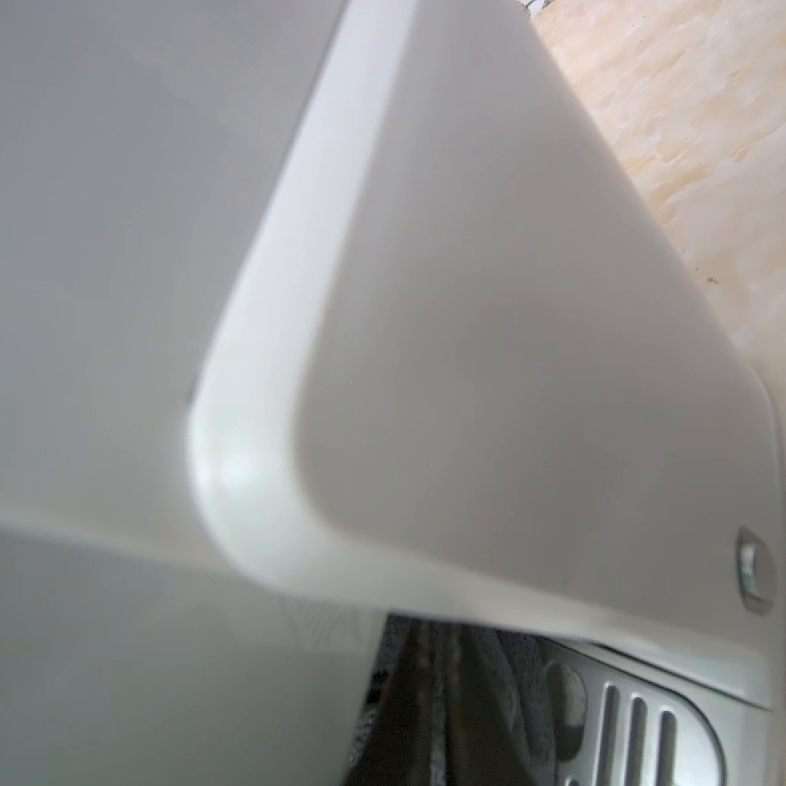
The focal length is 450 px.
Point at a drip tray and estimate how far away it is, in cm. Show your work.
Location: (639, 747)
Endpoints: (555, 719), (704, 719)
Span in the image = 704 - 555 = 149 px
Physical span ~ 4.9 cm
Depth = focal length * physical span / span in the image = 450 * 4.9 / 149 = 14.8 cm
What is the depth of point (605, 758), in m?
0.15
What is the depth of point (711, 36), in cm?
25.8
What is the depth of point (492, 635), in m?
0.17
